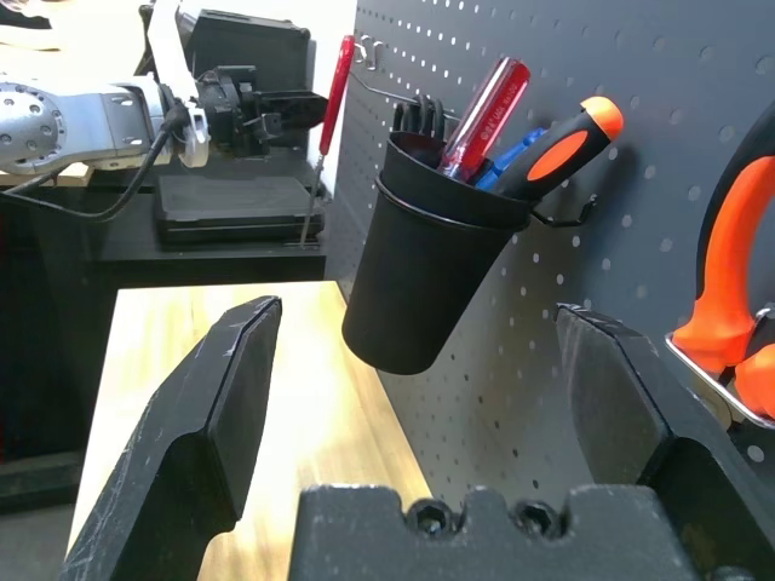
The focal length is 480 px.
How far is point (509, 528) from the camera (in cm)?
5.5
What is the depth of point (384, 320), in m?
0.255
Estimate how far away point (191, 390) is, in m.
0.087
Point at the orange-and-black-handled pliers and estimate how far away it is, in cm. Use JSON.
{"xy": [572, 144], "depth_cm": 21.1}
